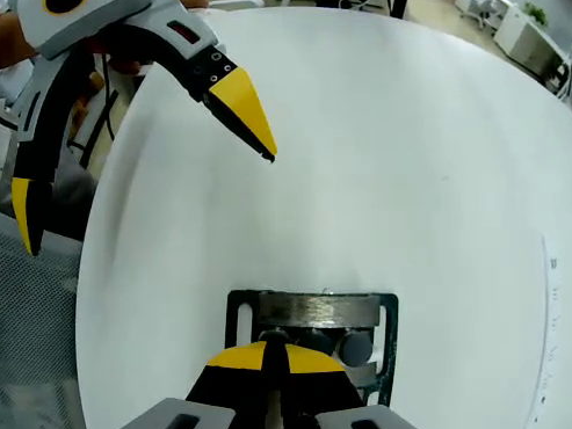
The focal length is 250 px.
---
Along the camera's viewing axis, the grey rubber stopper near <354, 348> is 11.7 cm out.
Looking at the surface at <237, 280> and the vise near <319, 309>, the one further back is the surface at <237, 280>.
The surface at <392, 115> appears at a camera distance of 25.0 cm.
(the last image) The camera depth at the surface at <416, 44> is 31.3 cm.
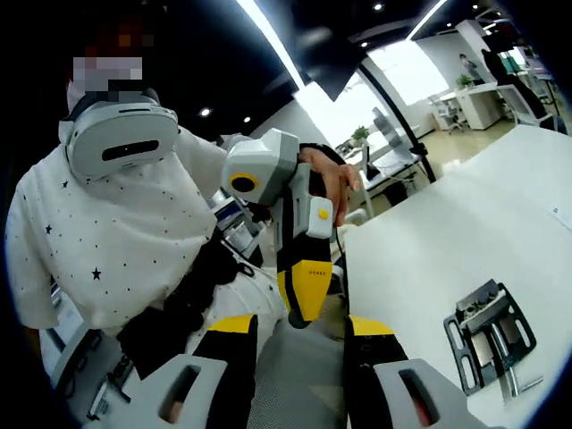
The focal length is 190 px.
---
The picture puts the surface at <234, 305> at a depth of 23.0 cm.
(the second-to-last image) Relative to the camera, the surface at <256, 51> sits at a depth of 30.0 cm.
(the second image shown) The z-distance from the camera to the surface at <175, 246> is 19.4 cm.
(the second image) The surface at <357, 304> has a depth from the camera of 40.2 cm.
